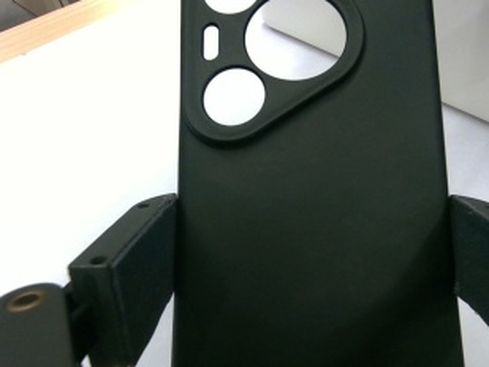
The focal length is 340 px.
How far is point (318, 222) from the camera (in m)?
0.087
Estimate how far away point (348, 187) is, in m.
0.087
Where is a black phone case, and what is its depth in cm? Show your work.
Pixel: (314, 298)
Edge pixels: (179, 189), (447, 189)
Size in pixels = 447 - 179 = 268 px
Real size ~ 6.8 cm
Depth = focal length * real size / size in pixels = 340 * 6.8 / 268 = 8.6 cm
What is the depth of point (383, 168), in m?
0.087
